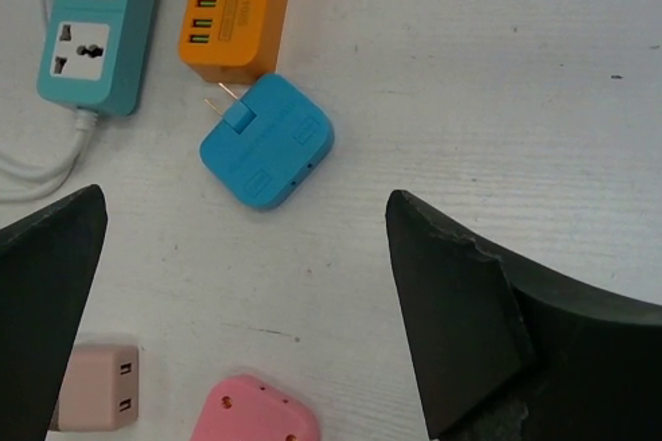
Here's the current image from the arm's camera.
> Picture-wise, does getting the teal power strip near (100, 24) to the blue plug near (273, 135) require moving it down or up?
Down
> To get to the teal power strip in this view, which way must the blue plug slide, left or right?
Left
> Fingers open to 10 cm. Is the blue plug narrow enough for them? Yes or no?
Yes
